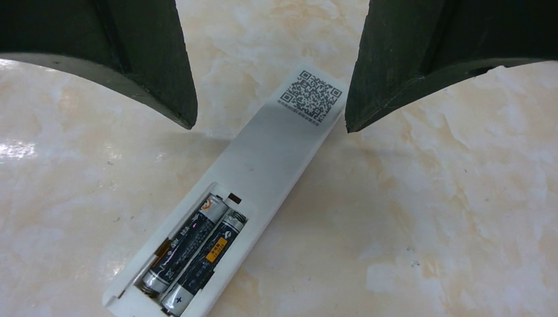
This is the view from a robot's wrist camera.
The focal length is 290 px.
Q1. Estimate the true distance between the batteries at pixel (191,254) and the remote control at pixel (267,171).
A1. 4.9 centimeters

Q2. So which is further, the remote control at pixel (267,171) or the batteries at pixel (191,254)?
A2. The remote control

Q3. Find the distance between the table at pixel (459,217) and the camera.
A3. 15.3 centimeters

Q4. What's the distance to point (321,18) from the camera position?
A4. 21.2 centimeters

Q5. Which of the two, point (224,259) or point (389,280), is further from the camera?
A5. Point (389,280)

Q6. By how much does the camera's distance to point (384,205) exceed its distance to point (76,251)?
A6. 2.5 centimeters

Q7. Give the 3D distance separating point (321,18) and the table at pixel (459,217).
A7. 16.3 centimeters

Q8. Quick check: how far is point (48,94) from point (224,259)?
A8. 14.0 centimeters

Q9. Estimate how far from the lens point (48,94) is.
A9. 15.9 centimeters

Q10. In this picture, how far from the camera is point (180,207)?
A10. 12.3 centimeters

